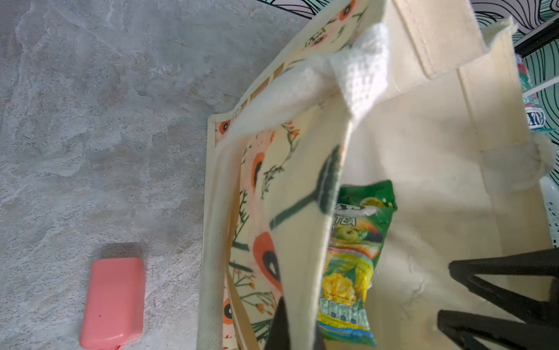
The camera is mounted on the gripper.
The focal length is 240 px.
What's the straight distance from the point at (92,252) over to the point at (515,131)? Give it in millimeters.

408 millimeters

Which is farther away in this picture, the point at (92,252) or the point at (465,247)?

The point at (92,252)

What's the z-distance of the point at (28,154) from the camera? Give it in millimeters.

275 millimeters

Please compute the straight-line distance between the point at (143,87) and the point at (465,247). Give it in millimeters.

424 millimeters

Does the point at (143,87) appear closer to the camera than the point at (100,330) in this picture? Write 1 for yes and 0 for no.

0

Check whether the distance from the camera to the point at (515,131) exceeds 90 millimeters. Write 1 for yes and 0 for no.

1

